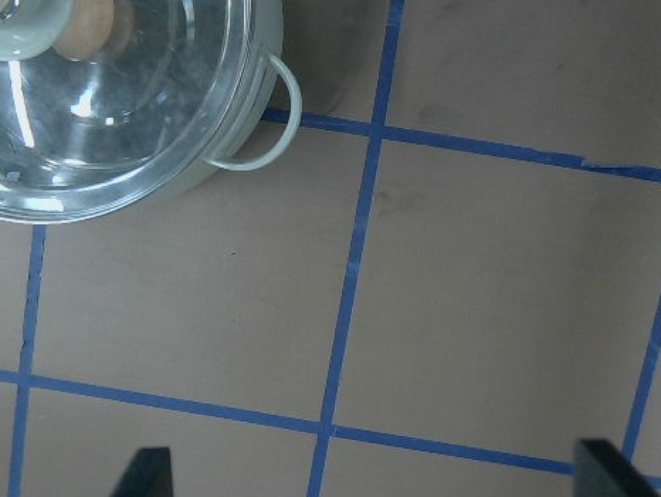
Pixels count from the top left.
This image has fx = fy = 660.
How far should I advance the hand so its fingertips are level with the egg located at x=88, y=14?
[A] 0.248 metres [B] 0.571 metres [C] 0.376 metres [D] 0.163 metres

[A] 0.248 metres

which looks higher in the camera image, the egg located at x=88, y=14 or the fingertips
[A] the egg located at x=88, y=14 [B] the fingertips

[A] the egg located at x=88, y=14

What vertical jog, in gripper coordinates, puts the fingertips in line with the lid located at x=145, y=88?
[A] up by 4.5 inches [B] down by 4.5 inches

[A] up by 4.5 inches

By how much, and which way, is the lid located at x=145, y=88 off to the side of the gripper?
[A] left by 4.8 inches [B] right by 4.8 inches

[A] left by 4.8 inches

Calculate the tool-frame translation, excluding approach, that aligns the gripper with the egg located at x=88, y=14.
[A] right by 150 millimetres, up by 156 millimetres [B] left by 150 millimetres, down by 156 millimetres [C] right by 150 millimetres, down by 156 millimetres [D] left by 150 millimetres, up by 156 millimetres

[D] left by 150 millimetres, up by 156 millimetres

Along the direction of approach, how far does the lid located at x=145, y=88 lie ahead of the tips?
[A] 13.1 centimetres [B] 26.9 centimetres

[B] 26.9 centimetres

